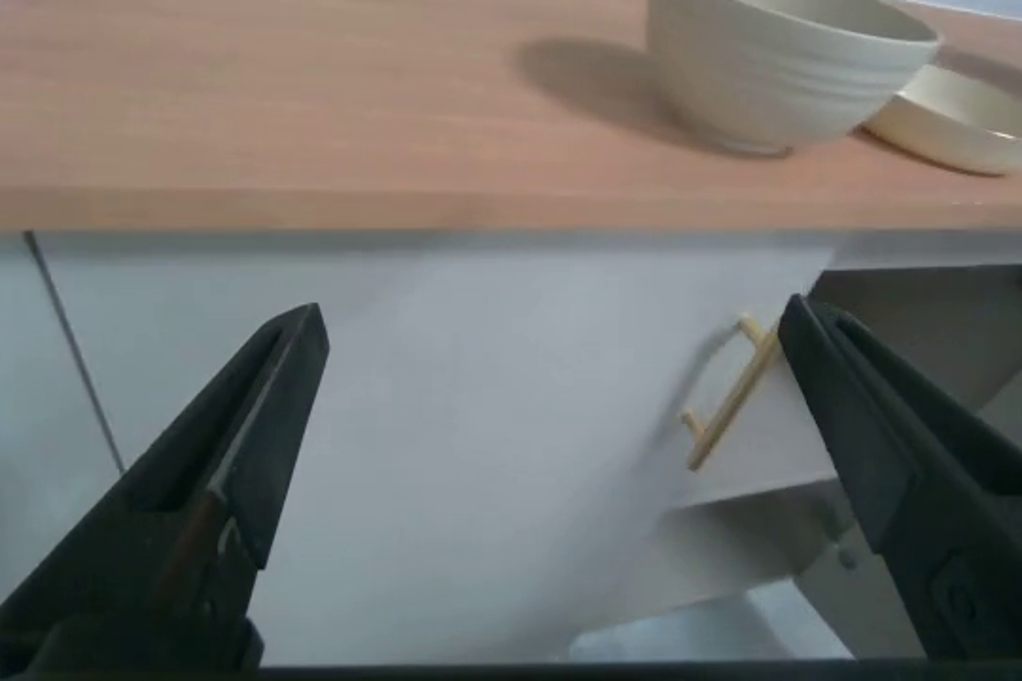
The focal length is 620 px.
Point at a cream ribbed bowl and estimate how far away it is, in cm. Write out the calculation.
Location: (788, 65)
Edge pixels: (655, 76), (913, 76)
Apparent span = 913 − 655 = 258 px
Real span ≈ 10.6 cm
Depth = focal length × real span / apparent span = 620 × 10.6 / 258 = 25.5 cm
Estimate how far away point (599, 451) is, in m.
0.410
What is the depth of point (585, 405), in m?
0.365
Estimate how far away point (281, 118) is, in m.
0.227
